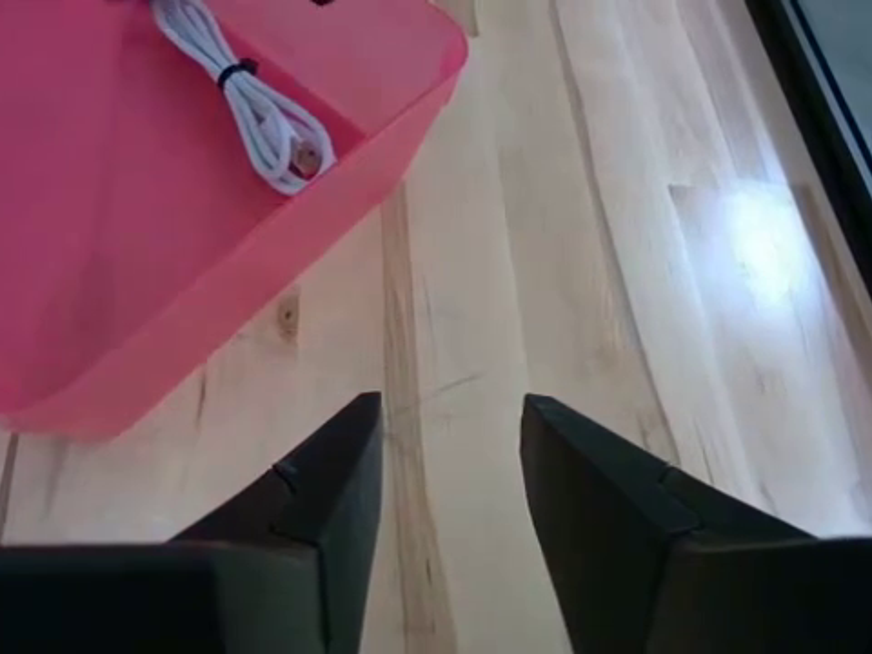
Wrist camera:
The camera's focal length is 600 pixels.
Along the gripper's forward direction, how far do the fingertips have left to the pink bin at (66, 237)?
About 115 mm
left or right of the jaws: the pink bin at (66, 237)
Left
